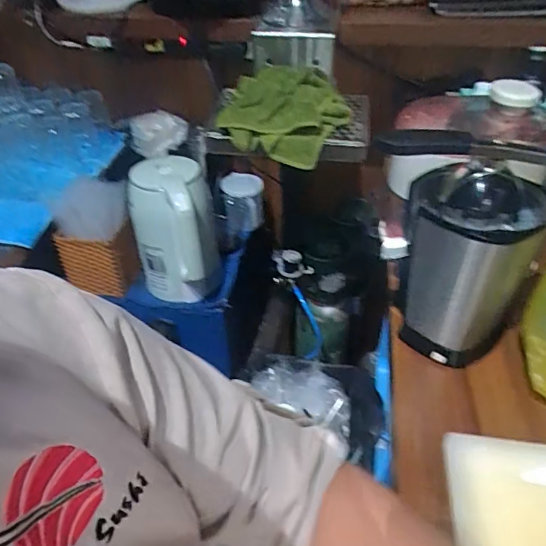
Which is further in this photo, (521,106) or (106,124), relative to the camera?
(106,124)

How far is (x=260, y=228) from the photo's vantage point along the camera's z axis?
1113mm

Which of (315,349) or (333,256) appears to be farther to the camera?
(315,349)

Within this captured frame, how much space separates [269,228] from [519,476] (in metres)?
0.745

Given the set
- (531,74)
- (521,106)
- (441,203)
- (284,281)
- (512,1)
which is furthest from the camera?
(284,281)

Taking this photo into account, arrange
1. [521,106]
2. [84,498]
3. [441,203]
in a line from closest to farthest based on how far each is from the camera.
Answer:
1. [84,498]
2. [441,203]
3. [521,106]

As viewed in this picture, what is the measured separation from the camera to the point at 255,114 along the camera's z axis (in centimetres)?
64.4

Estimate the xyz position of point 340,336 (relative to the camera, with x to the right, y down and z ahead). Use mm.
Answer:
(160, 150, 1104)

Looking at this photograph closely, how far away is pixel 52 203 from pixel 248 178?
16.57 inches

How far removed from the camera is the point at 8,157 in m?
0.984

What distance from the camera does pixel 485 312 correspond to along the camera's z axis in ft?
1.887

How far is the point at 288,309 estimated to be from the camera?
3.752 ft

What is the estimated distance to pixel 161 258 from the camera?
897mm

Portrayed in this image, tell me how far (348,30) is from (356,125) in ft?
0.698

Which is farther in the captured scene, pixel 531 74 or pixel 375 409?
pixel 375 409

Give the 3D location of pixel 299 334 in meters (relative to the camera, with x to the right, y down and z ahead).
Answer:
(0.067, 0.153, 1.149)

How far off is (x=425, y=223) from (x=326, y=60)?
358 mm

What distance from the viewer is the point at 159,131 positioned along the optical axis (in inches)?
41.78

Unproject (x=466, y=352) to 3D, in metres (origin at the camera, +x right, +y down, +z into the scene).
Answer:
(0.255, 0.104, 0.608)

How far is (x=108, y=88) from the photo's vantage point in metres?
1.074

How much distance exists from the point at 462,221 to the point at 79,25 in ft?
2.626

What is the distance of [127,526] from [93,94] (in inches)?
42.90

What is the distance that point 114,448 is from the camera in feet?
0.645
